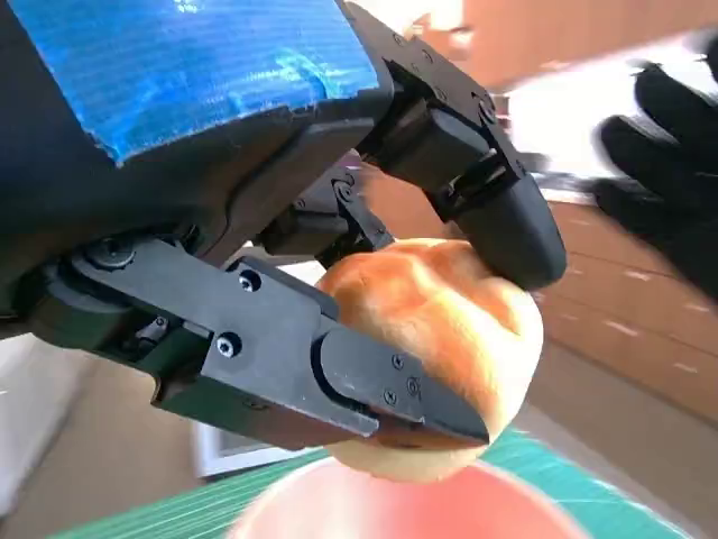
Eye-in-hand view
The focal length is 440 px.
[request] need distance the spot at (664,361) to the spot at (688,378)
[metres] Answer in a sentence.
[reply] The straight-line distance between the spot at (664,361) and the spot at (688,378) is 0.11 m.
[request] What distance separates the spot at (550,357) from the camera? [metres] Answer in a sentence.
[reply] The photo places the spot at (550,357) at a depth of 2.29 m.
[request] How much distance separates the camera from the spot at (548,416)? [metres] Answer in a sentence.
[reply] The estimated depth of the spot at (548,416) from the camera is 1.73 m.
